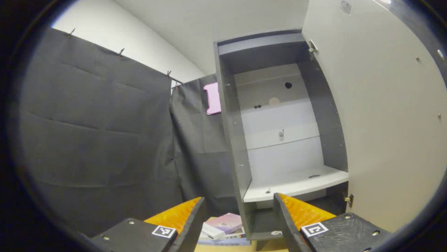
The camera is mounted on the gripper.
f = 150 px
[INFO] sensor-to-surface at (152, 130) distance: 1.095 meters
[INFO] point-to-point distance the surface at (269, 46)–the dark cabinet seen at (278, 135): 0.473 meters
[INFO] the surface at (112, 137) to the surface at (338, 179) depth separation: 0.441 meters
[INFO] the surface at (328, 125) or the dark cabinet seen at (278, 135) farther away: the dark cabinet seen at (278, 135)
